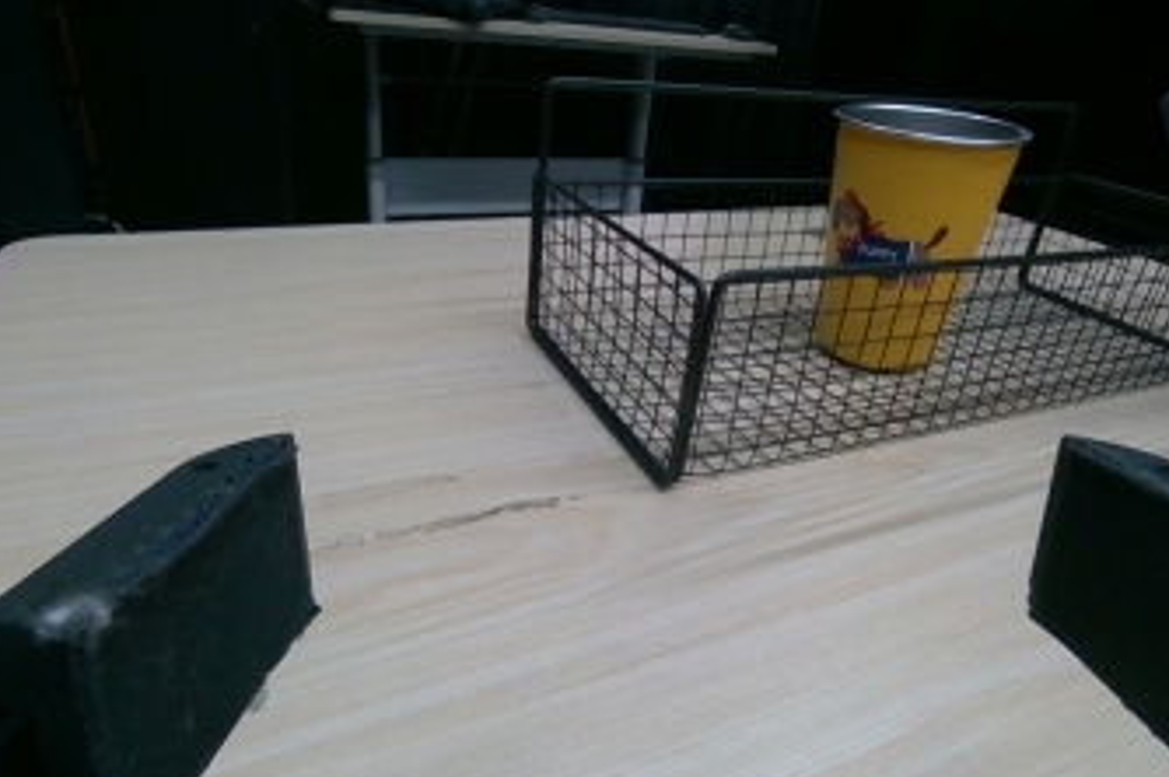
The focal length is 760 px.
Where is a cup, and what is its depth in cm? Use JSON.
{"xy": [925, 155], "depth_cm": 32.0}
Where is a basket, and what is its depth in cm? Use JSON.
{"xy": [1093, 278], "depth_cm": 55.4}
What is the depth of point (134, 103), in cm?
163.3
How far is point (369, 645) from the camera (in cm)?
19.6
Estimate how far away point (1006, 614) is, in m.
0.227
